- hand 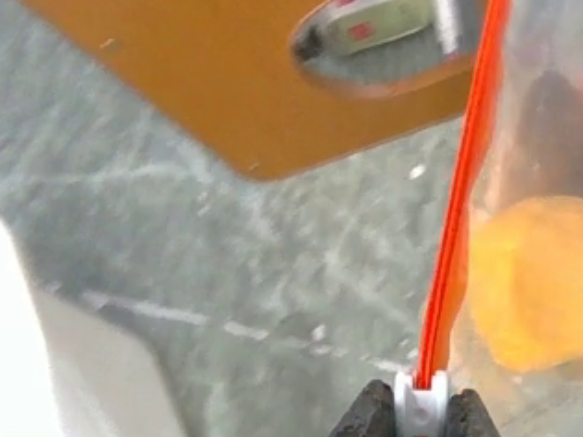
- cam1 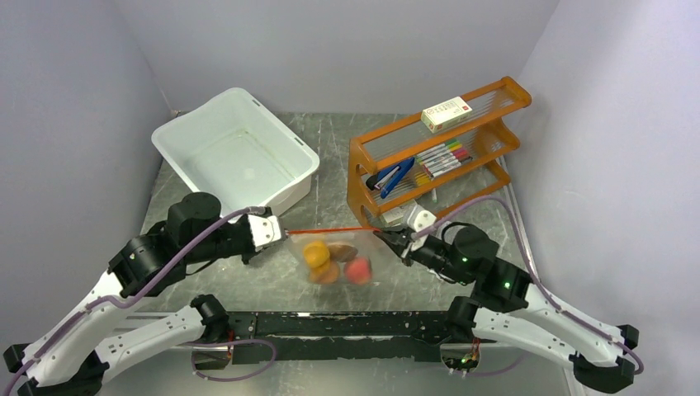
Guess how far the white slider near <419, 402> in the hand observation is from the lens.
128 millimetres
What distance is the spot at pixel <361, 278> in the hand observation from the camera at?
471 millimetres
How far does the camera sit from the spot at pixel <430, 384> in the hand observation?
130 millimetres
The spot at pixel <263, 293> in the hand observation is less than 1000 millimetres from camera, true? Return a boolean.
true
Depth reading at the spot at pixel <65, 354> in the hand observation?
386 millimetres
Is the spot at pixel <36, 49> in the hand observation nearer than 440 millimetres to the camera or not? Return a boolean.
false
